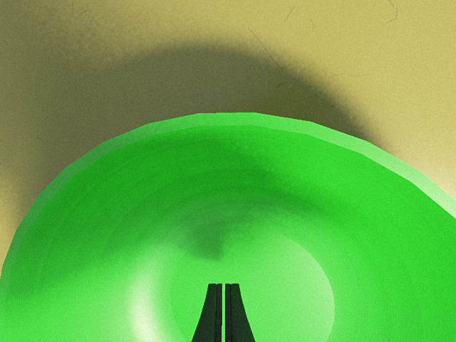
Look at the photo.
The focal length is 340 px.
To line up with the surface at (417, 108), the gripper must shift right.
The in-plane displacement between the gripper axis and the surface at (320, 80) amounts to 34 millimeters right and 71 millimeters up.
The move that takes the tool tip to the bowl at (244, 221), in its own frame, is 8 millimeters right, 19 millimeters up and 17 millimeters forward.
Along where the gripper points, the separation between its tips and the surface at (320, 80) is 21 millimeters.
